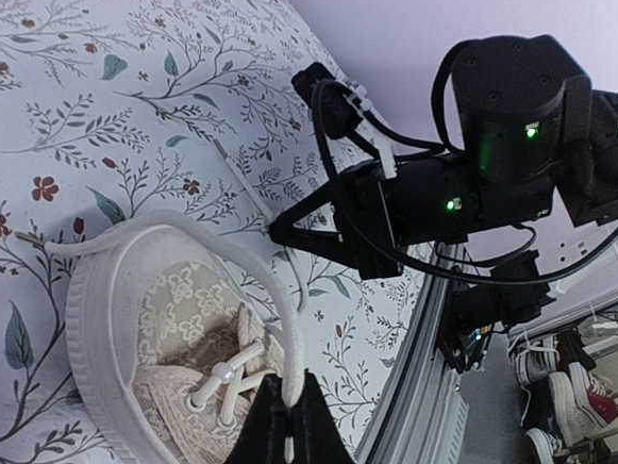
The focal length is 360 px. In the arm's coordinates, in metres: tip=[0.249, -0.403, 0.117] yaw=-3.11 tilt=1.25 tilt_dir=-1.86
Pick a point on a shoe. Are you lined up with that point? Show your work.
Shoe: at (171, 351)
Where the gripper would land if it went straight down: (183, 400)
Error right in the picture ≈ 0.000 m
Error up in the picture ≈ 0.024 m
Picture right, in the arm's axes = (cos(yaw), sin(yaw)) = (cos(-3.11), sin(-3.11)) = (-1.000, -0.032)
Picture up, in the arm's axes = (-sin(yaw), cos(yaw)) = (0.032, -1.000)
Move = error right × picture right + error up × picture up = 0.000 × (-1.000, -0.032) + 0.024 × (0.032, -1.000) = (0.001, -0.024) m
New position = tip + move = (0.249, -0.403) + (0.001, -0.024) = (0.250, -0.427) m
Length of the move = √(0.001² + (-0.024)²) = 0.024 m
Lined up (within 0.02 m)? 0.024 ≥ 0.02, so no
